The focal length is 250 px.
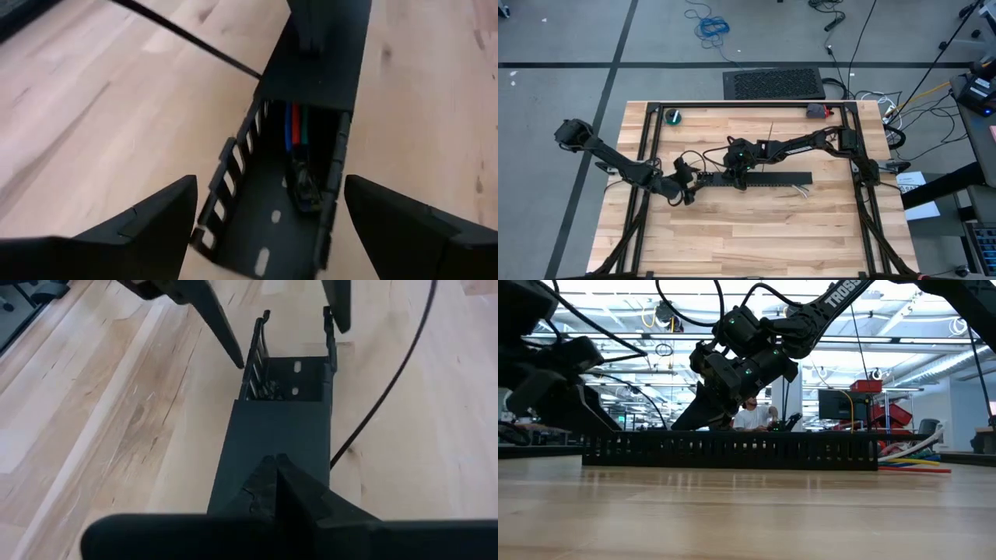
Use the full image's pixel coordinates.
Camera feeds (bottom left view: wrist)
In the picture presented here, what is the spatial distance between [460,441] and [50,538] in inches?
9.54

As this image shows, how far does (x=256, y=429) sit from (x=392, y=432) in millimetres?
83

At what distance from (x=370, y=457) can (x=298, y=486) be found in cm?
8.2

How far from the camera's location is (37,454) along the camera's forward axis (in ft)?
0.609

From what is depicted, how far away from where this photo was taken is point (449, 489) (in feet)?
0.408

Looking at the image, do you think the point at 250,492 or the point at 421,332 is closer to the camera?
the point at 250,492

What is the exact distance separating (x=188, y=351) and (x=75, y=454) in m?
0.116

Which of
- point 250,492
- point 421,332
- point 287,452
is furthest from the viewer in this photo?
point 421,332

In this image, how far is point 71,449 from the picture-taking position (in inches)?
7.18

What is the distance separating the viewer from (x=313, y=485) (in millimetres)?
77

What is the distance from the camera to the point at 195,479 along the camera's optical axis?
5.95 inches

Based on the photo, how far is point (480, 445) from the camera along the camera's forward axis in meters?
0.132

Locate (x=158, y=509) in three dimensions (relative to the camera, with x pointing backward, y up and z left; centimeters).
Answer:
(-14.5, -5.1, 5.4)

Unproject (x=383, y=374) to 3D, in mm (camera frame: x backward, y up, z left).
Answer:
(-168, 32, -89)

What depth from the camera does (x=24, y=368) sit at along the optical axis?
0.250 m

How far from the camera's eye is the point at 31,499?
0.546 feet

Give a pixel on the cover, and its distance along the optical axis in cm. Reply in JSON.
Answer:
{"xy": [272, 428], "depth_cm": 12.2}

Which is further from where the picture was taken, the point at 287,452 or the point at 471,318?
the point at 471,318
